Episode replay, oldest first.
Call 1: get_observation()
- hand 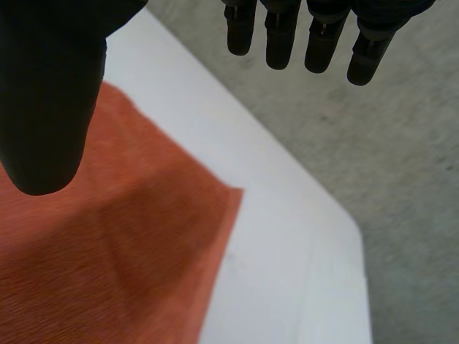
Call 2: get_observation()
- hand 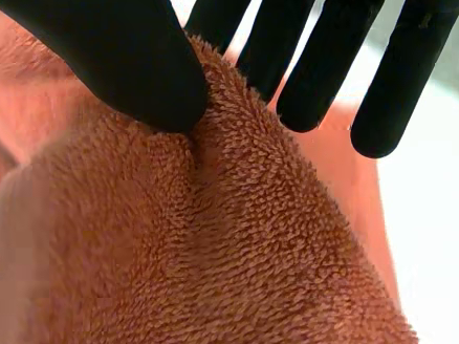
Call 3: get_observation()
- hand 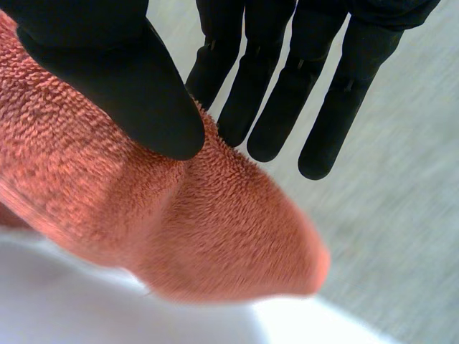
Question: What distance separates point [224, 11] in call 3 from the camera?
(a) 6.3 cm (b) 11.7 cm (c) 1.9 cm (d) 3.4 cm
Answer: b

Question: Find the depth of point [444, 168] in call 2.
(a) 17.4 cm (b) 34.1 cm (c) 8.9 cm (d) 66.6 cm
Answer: b

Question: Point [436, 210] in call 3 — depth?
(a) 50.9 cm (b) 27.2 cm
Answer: a

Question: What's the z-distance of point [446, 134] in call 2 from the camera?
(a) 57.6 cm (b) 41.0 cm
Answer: b

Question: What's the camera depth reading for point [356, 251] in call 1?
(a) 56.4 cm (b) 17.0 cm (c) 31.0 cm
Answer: a

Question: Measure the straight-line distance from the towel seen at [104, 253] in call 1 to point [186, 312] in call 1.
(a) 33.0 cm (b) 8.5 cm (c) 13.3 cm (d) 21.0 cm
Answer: b

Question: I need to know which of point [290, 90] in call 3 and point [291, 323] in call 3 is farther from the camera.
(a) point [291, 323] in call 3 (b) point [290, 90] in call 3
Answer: a

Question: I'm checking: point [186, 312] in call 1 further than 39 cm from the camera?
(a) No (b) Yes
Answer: a

